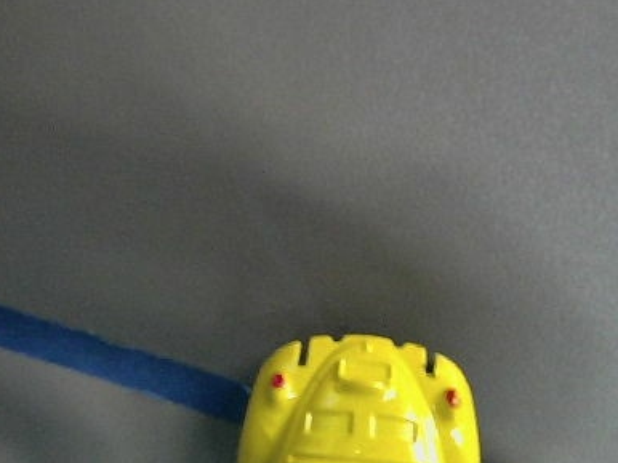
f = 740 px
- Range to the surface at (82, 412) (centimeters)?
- 16.8 cm
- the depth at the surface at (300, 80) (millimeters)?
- 142 mm
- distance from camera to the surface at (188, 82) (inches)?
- 5.7 in
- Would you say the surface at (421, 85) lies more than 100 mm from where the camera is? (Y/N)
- Y
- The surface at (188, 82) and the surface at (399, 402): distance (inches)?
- 2.9 in
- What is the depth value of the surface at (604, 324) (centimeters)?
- 15.0 cm
